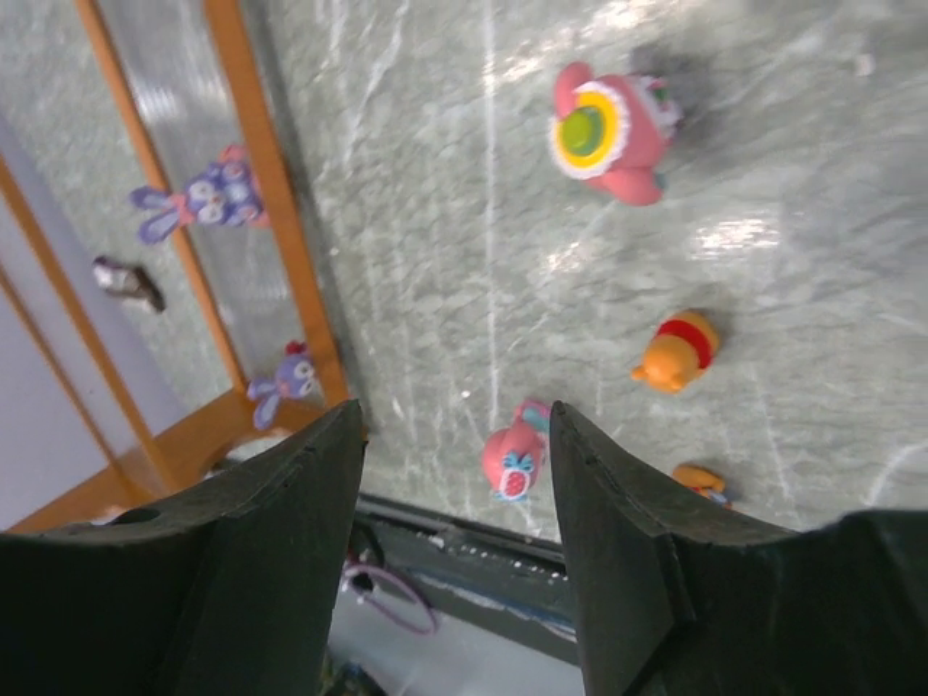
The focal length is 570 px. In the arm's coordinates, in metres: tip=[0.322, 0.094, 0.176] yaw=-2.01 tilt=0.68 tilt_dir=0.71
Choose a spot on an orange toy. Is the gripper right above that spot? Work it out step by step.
Orange toy: at (682, 351)
Going straight down, the gripper lands at: (682, 217)
Gap right in the image ≈ 0.022 m
Gap up in the image ≈ -0.046 m
Image right, in the arm's axes = (cos(yaw), sin(yaw)) = (cos(-2.01), sin(-2.01)) = (-0.425, -0.905)
Image up, in the arm's axes = (-sin(yaw), cos(yaw)) = (0.905, -0.425)
Move = gap right × image right + gap up × image up = 0.022 × (-0.425, -0.905) + (-0.046) × (0.905, -0.425) = (-0.051, 0.000) m
Goal = tip + move = (0.322, 0.094) + (-0.051, 0.000) = (0.271, 0.094) m
Distance to move = √((-0.051)² + 0.000²) = 0.051 m
Lined up (within 0.02 m)? 0.051 ≥ 0.02, so no
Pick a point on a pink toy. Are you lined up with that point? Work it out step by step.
Pink toy: at (614, 123)
Going straight down, the gripper lands at: (682, 217)
Gap right in the image ≈ -0.014 m
Gap up in the image ≈ 0.050 m
Image right, in the arm's axes = (cos(yaw), sin(yaw)) = (cos(-2.01), sin(-2.01)) = (-0.425, -0.905)
Image up, in the arm's axes = (-sin(yaw), cos(yaw)) = (0.905, -0.425)
Move = gap right × image right + gap up × image up = -0.014 × (-0.425, -0.905) + 0.050 × (0.905, -0.425) = (0.051, -0.009) m
Goal = tip + move = (0.322, 0.094) + (0.051, -0.009) = (0.373, 0.085) m
Distance to move = √(0.051² + (-0.009)²) = 0.052 m
Lined up (within 0.02 m)? 0.052 ≥ 0.02, so no
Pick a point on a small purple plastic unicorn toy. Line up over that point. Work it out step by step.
Small purple plastic unicorn toy: at (224, 195)
Going straight down, the gripper lands at: (682, 217)
Gap right in the image ≈ -0.307 m
Gap up in the image ≈ -0.045 m (measured parallel to the ground, though from here the point appears above the landing spot)
Image right, in the arm's axes = (cos(yaw), sin(yaw)) = (cos(-2.01), sin(-2.01)) = (-0.425, -0.905)
Image up, in the arm's axes = (-sin(yaw), cos(yaw)) = (0.905, -0.425)
Move = gap right × image right + gap up × image up = -0.307 × (-0.425, -0.905) + (-0.045) × (0.905, -0.425) = (0.090, 0.297) m
Goal = tip + move = (0.322, 0.094) + (0.090, 0.297) = (0.412, 0.391) m
Distance to move = √(0.090² + 0.297²) = 0.310 m
Lined up to begin with (within 0.02 m)? 0.310 ≥ 0.02, so no
